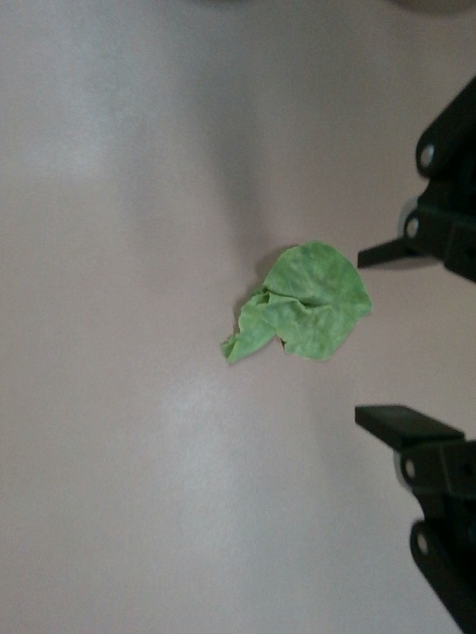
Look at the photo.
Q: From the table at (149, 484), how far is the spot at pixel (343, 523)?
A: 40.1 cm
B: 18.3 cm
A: B
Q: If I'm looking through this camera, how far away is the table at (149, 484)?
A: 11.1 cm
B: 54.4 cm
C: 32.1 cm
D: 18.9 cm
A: C
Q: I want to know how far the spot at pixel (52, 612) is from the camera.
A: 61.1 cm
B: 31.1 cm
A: B
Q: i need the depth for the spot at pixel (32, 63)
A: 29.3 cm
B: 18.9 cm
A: A
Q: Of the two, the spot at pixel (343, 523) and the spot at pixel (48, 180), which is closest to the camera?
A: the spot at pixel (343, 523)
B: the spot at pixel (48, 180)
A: B
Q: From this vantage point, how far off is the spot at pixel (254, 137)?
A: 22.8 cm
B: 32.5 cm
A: B
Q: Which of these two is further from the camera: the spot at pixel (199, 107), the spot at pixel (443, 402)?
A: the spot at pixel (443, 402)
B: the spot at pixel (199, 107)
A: A
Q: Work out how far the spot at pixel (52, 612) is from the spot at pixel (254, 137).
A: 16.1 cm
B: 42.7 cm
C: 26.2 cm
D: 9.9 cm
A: B
